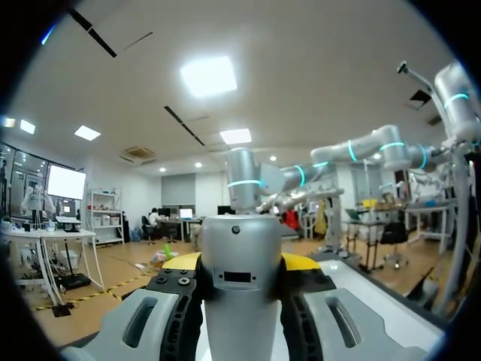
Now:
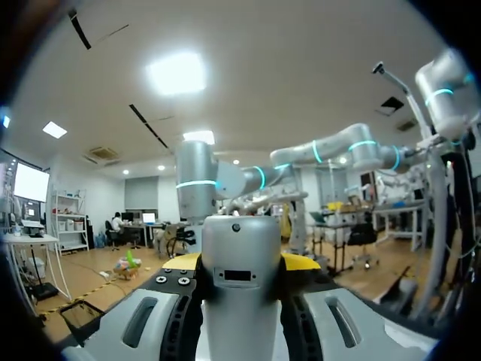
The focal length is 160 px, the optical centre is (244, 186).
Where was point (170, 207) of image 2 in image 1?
[207, 203]
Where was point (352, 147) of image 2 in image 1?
[383, 147]
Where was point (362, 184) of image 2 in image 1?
[396, 181]
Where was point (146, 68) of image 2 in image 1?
[177, 71]
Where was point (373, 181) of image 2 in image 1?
[407, 178]
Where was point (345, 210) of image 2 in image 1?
[379, 207]
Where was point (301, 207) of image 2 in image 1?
[337, 203]
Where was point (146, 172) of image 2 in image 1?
[183, 169]
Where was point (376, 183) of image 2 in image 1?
[409, 181]
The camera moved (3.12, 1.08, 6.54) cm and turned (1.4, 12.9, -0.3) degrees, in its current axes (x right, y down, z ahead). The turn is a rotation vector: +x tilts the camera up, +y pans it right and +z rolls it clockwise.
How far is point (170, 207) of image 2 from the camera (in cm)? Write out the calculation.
Same point in image 1: (207, 203)
Lens distortion: too large to triangulate
Estimated depth ≈ 479.0 cm
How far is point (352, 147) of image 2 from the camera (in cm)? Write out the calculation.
Same point in image 1: (383, 147)
Lens distortion: too large to triangulate
Estimated depth ≈ 49.2 cm
